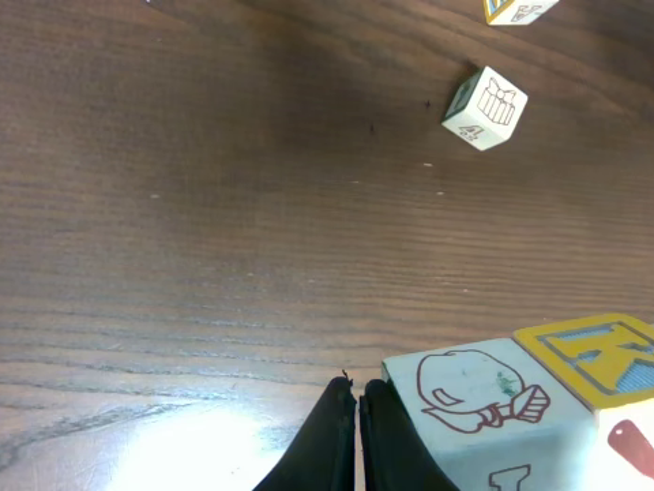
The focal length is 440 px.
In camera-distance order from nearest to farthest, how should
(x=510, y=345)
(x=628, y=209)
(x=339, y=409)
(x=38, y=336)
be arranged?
(x=339, y=409) → (x=510, y=345) → (x=38, y=336) → (x=628, y=209)

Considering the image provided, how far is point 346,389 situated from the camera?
0.09 m

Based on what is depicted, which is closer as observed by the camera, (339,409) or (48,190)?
(339,409)

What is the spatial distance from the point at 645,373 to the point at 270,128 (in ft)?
0.64

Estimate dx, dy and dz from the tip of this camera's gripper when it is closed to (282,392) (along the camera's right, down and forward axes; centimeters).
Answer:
(-2.8, 4.1, 13.2)

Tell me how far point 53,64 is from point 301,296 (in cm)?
15.7

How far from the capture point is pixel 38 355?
20.4 cm

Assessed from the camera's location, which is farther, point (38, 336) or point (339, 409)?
point (38, 336)

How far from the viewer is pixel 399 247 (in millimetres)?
245

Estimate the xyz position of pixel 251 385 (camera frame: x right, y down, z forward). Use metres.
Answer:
(-0.037, 0.070, 0.224)

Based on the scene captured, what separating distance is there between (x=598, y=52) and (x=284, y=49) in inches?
8.33

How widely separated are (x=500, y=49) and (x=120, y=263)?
24.5 centimetres

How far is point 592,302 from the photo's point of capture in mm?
273

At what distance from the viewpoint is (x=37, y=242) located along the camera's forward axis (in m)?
0.20

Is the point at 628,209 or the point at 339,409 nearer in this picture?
the point at 339,409

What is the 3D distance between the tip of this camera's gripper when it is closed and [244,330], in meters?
0.14

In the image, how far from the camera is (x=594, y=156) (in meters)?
0.28

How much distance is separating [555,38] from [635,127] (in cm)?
8.4

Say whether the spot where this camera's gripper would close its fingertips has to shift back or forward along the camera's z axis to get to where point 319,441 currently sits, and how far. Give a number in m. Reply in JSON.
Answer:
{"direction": "back", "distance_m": 0.029}

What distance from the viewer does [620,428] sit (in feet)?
0.25

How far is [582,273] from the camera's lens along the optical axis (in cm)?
27.2

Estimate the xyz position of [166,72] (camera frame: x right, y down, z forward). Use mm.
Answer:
(-77, -83, 220)

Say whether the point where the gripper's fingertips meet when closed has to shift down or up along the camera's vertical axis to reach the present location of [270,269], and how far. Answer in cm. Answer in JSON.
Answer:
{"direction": "up", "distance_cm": 2.2}

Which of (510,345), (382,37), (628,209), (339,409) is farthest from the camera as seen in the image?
(628,209)

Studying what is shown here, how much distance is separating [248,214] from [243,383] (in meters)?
0.08

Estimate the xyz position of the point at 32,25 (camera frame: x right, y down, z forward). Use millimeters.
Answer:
(-132, -99, 208)

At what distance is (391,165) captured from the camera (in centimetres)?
24.5
